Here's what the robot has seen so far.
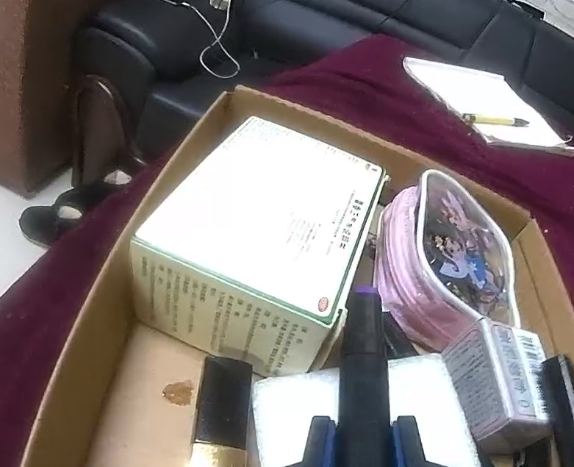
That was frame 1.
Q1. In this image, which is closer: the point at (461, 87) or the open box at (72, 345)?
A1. open box at (72, 345)

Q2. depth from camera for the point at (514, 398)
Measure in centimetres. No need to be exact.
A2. 14

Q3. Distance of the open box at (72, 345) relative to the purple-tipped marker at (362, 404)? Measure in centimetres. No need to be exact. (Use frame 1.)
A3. 8

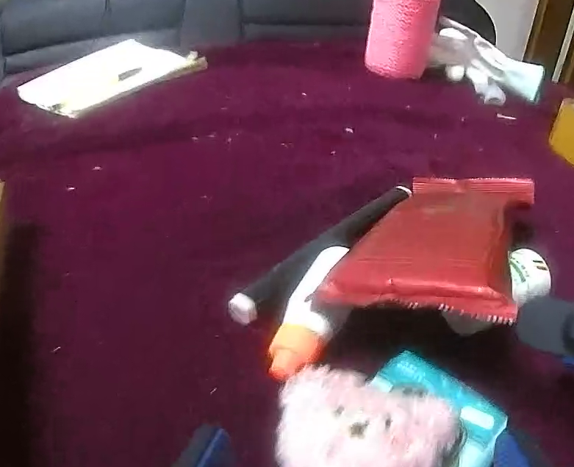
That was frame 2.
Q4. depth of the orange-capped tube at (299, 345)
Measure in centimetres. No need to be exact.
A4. 18

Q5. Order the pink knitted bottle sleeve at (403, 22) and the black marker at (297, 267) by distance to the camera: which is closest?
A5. black marker

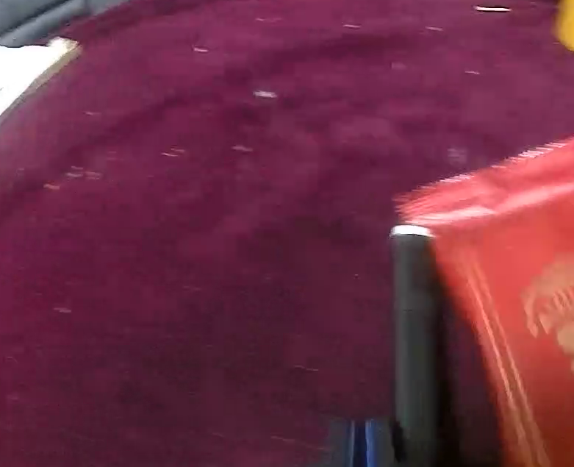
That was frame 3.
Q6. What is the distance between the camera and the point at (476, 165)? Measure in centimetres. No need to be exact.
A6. 19

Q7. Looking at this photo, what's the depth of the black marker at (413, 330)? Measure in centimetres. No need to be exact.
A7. 13

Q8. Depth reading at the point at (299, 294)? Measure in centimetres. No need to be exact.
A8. 16

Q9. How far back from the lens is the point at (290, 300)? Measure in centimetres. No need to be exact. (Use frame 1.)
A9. 14

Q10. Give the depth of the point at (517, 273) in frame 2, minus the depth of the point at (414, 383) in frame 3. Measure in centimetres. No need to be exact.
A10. 8

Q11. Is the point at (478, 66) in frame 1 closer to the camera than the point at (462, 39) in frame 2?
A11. Nope

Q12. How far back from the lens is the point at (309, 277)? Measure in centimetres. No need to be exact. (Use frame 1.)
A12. 15

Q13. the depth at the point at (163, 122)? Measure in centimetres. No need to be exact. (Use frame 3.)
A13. 25

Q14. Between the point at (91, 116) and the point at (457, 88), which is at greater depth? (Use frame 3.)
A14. point at (91, 116)

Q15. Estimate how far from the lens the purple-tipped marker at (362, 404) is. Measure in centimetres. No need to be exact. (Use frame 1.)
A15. 12

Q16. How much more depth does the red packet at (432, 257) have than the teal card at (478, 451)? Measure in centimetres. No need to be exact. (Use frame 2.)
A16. 4

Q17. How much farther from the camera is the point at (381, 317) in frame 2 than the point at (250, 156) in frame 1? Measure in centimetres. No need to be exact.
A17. 3

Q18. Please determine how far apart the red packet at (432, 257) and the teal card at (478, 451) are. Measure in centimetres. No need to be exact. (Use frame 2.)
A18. 8

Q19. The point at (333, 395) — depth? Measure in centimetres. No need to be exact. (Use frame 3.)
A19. 14

